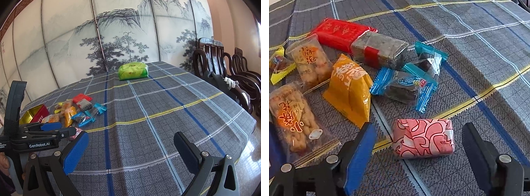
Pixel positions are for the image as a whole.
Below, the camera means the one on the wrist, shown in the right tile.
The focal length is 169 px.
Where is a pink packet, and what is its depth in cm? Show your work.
Location: (423, 138)
Opposite edges: (392, 139), (453, 135)
Size in pixels = √((453 − 392)² + (139 − 135)²) = 61 px
Real size ≈ 5.0 cm
Distance = focal length × real size ÷ size in pixels = 169 × 5.0 ÷ 61 = 13.9 cm
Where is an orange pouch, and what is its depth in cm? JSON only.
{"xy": [349, 90], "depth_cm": 14.6}
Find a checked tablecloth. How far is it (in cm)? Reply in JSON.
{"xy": [502, 49], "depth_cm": 26.1}
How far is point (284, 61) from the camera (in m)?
0.17
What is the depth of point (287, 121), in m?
0.12
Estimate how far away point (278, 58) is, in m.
0.17
